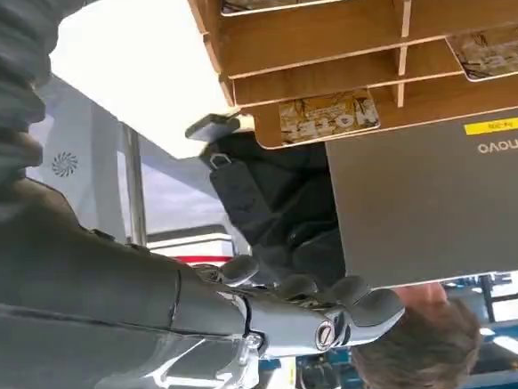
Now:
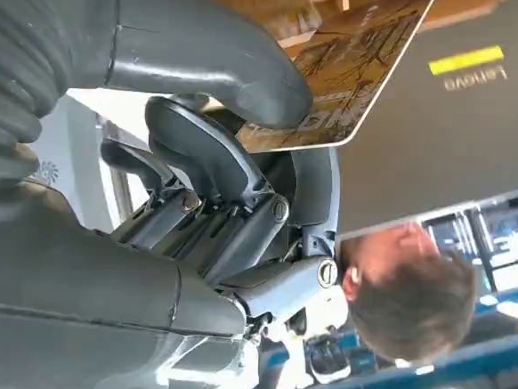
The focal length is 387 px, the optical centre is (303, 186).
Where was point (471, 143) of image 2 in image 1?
[499, 211]
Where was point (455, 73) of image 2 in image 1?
[489, 137]
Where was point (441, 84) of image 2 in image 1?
[473, 146]
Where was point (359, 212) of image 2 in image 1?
[383, 268]
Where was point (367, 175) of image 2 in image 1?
[394, 232]
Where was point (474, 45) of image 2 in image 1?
[511, 111]
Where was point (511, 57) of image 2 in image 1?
out of view
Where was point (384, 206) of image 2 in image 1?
[408, 266]
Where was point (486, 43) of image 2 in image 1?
out of view
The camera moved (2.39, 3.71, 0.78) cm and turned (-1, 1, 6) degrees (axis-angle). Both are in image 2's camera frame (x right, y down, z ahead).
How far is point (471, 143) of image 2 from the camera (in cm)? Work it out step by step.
In image 1: (499, 211)
Lens distortion: small
Corrected for the turn = (499, 211) rotated by (1, -1, -6) degrees = (492, 184)
Disparity in y = 184 − 143 = 41 px
Pixels from centre = 184 − 186 = -2 px
Depth = (focal length × move down − pixels from centre × move ahead) ÷ disparity = (387 × 3.71 − (-2) × 0.78) ÷ 41 = (1435.77 − (-1.56)) ÷ 41 = 1437.33 ÷ 41 = 35.1 cm
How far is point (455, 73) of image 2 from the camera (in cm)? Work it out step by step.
In image 1: (489, 137)
Lens distortion: small
Corrected for the turn = (489, 137) rotated by (1, -1, -6) degrees = (475, 112)
Disparity in y = 112 − 73 = 39 px
Pixels from centre = 112 − 186 = -74 px
Depth = (focal length × move down − pixels from centre × move ahead) ÷ disparity = (387 × 3.71 − (-74) × 0.78) ÷ 39 = (1435.77 − (-57.72)) ÷ 39 = 1493.49 ÷ 39 = 38.3 cm
